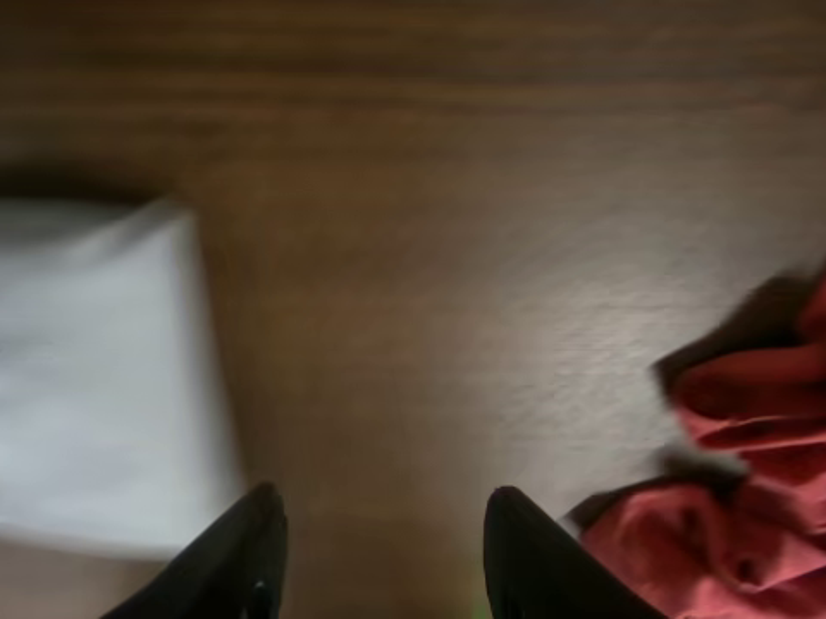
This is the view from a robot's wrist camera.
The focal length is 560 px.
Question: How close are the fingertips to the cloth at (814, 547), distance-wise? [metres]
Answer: ~0.244 metres

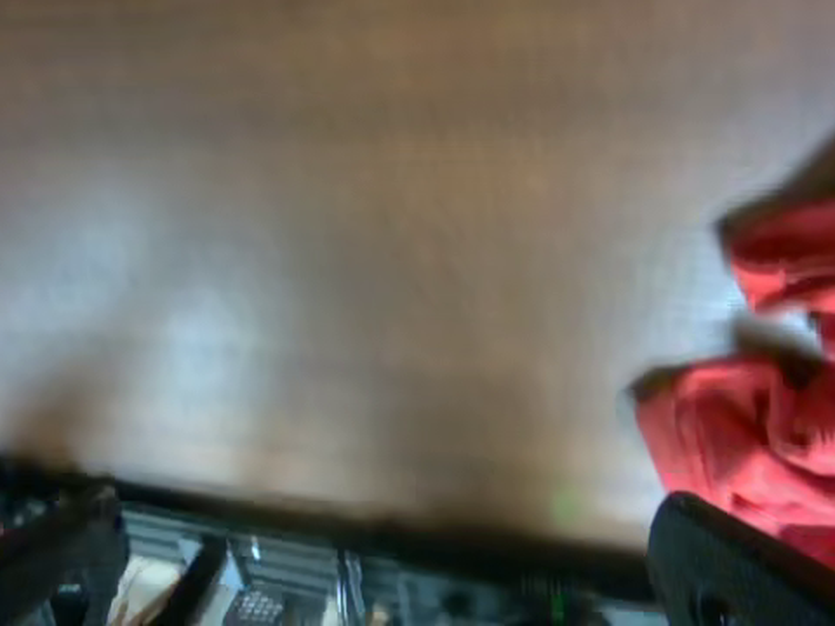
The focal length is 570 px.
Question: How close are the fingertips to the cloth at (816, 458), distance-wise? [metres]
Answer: ~0.211 metres

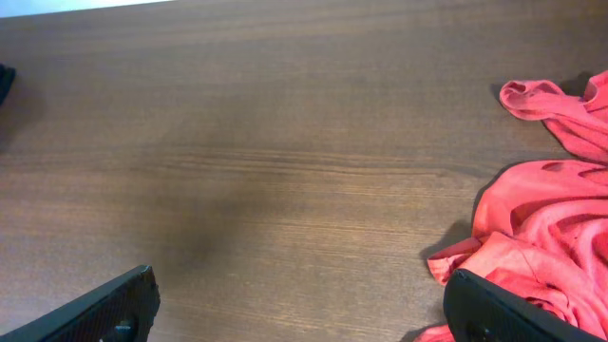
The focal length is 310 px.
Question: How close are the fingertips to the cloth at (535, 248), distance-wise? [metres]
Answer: ~0.282 metres

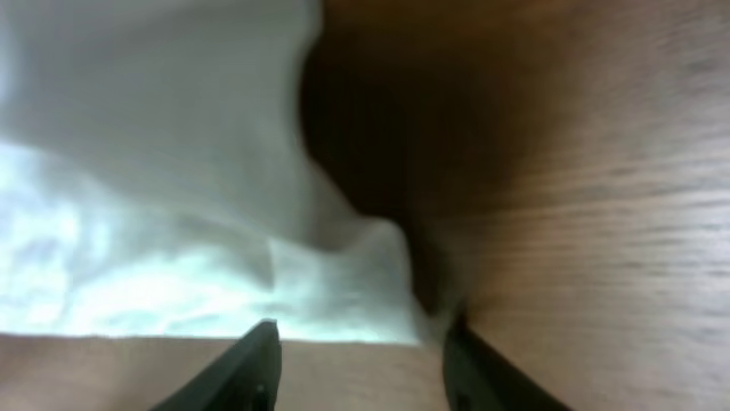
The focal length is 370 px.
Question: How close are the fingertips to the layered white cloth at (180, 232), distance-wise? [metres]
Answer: ~0.068 metres

